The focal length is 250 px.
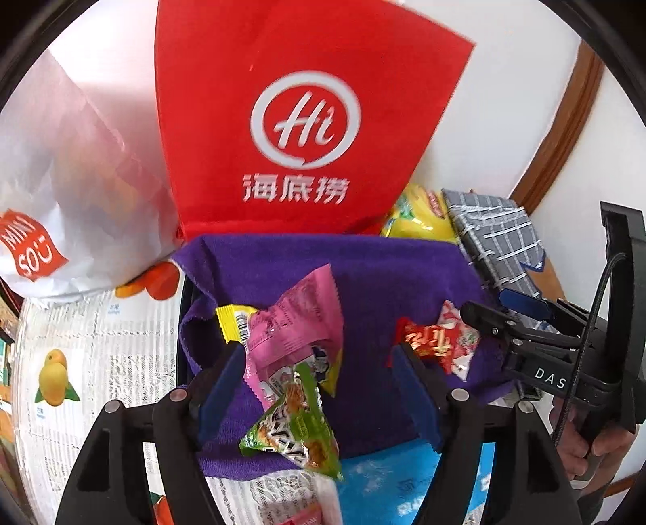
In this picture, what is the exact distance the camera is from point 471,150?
345 mm

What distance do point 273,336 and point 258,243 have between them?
4.53 inches

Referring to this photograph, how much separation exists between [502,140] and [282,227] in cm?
46.4

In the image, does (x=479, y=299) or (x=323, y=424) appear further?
(x=479, y=299)

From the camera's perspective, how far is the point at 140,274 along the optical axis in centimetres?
22.5

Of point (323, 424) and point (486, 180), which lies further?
point (486, 180)

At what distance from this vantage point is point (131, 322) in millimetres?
194

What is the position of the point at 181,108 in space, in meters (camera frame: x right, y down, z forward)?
(-0.097, -0.121, 0.123)

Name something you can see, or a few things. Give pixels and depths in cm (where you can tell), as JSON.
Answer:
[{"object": "purple cloth-lined basket", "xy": [388, 267], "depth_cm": 29.1}, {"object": "pink packet", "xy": [295, 327], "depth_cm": 16.4}, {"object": "blue packet", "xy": [404, 477], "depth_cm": 11.7}, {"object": "white Miniso bag", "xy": [61, 182]}, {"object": "green snack packet", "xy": [295, 432], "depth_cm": 12.1}]

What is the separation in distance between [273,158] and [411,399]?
0.190 metres

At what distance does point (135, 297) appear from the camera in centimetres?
21.0

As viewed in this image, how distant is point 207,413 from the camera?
0.067m

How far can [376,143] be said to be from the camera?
0.184m

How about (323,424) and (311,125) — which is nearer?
(323,424)

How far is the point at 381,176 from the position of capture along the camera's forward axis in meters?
0.214

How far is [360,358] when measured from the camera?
0.735 feet

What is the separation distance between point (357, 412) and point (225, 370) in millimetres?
148

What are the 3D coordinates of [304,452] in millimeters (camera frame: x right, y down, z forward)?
(-8, 97, 115)
